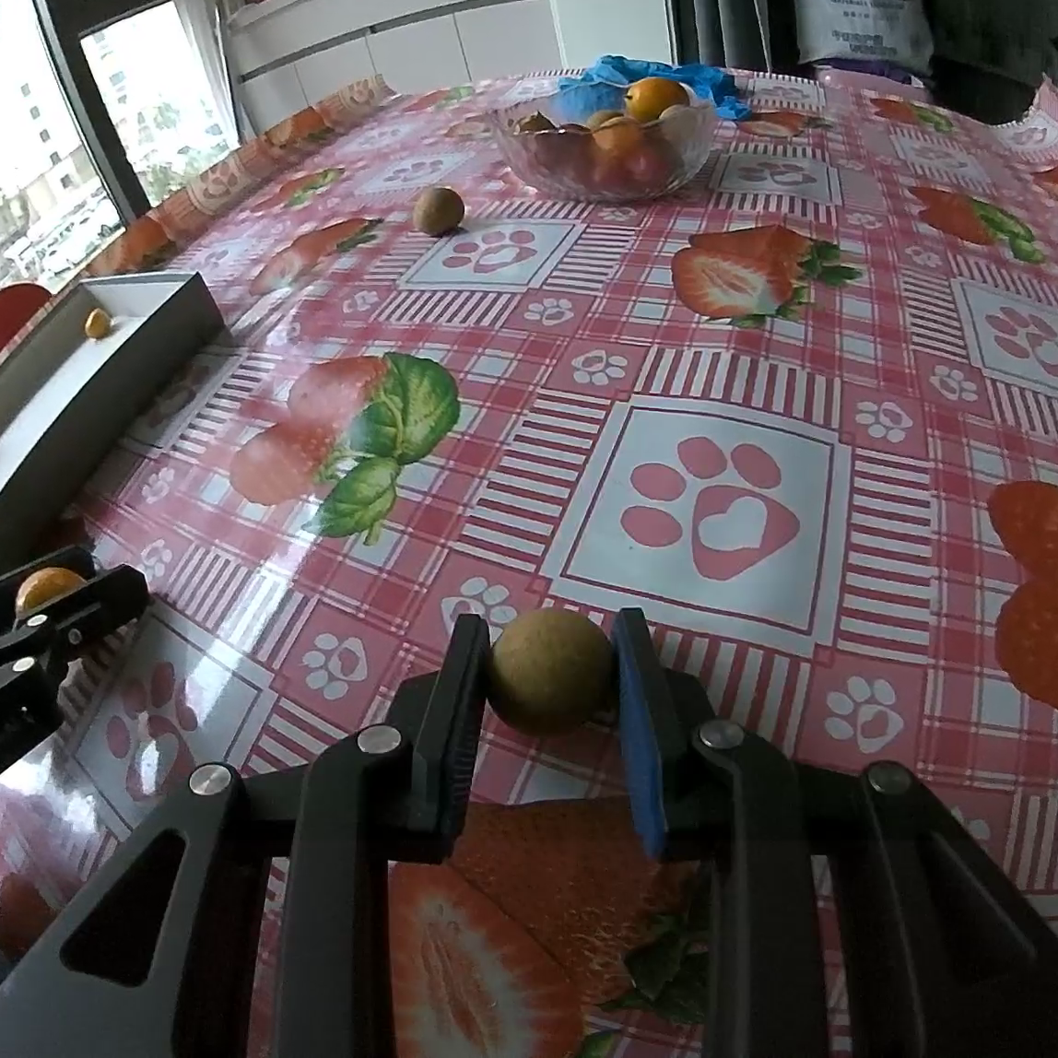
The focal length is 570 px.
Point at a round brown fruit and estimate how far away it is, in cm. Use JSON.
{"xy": [552, 668], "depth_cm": 10.2}
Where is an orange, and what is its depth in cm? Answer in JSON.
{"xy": [650, 95], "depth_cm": 26.2}
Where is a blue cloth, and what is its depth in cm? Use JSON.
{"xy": [598, 87], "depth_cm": 29.7}
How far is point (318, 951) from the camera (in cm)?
4.0
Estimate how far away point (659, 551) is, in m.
0.143
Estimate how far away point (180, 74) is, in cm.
125.9
